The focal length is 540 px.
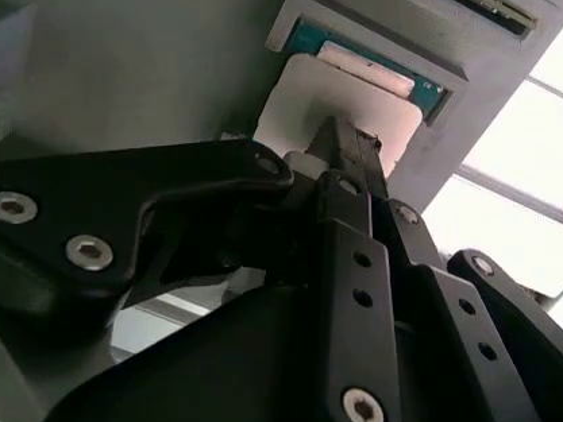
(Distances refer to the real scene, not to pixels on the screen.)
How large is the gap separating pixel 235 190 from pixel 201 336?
0.035 metres

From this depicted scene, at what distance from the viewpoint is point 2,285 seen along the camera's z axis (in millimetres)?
71

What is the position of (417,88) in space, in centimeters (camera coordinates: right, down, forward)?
(3.9, -3.5, 15.0)

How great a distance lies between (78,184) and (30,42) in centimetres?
10.6

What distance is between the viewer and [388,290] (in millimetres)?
92

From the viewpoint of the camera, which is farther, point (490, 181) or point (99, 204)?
point (490, 181)

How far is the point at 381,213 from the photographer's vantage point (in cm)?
12.8

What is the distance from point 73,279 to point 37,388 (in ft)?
0.044

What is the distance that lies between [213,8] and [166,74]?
0.027 meters

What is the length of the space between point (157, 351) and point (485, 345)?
52 mm

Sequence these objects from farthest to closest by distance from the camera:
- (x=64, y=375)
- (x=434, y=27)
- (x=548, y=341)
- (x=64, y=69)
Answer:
1. (x=64, y=69)
2. (x=434, y=27)
3. (x=548, y=341)
4. (x=64, y=375)

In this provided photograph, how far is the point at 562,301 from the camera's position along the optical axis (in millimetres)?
213

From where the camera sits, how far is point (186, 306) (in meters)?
0.238

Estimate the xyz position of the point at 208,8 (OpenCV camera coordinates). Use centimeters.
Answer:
(-2.1, -6.0, 15.5)

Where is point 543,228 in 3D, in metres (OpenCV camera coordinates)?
(0.097, 0.007, 0.194)

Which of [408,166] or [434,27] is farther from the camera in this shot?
[408,166]

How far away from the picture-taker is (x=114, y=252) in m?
0.076

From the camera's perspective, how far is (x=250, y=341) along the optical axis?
0.260ft

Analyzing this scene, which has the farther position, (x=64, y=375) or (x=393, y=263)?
(x=393, y=263)

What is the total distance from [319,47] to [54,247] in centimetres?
9.8

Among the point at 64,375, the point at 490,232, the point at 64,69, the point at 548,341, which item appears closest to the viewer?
the point at 64,375

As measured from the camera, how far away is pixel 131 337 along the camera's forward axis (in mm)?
251

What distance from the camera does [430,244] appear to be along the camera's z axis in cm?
12.3
